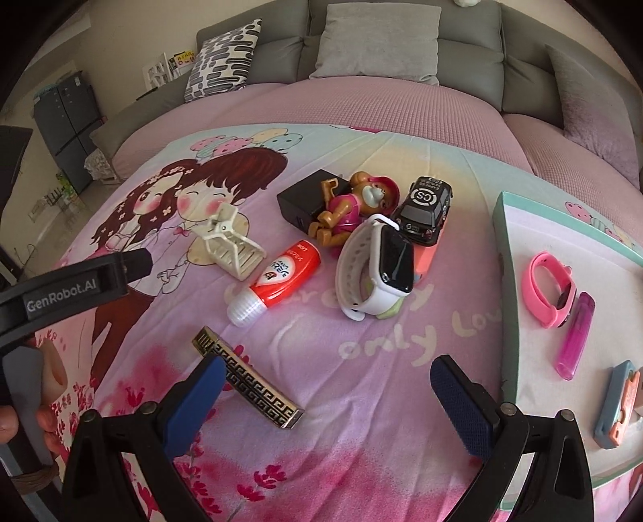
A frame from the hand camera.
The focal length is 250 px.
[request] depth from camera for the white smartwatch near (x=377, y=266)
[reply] around 12.7 centimetres
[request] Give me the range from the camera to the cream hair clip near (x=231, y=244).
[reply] around 16.2 centimetres
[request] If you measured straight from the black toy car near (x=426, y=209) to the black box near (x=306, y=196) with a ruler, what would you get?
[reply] around 9.2 centimetres
